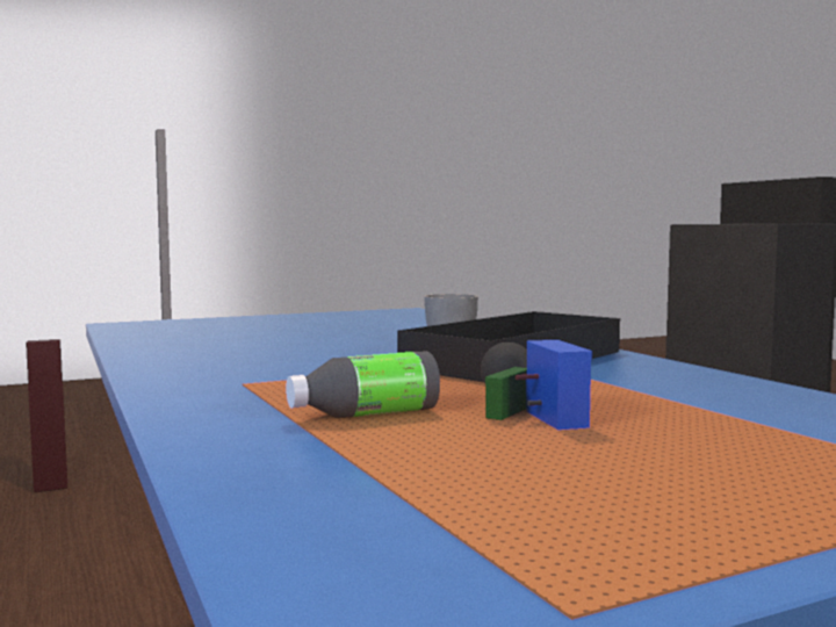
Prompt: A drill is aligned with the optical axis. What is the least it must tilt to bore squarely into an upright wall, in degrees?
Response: Roughly 6°

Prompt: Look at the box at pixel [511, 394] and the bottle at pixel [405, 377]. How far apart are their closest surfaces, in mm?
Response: Roughly 46 millimetres

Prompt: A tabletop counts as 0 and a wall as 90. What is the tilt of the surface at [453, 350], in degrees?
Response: Roughly 90°

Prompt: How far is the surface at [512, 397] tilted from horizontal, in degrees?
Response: Roughly 90°

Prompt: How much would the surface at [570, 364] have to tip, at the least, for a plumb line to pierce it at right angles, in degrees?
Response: Roughly 90°

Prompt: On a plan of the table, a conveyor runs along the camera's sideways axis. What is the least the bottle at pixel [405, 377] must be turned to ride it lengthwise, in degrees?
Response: Roughly 24°

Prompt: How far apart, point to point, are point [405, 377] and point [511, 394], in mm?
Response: Roughly 104 millimetres

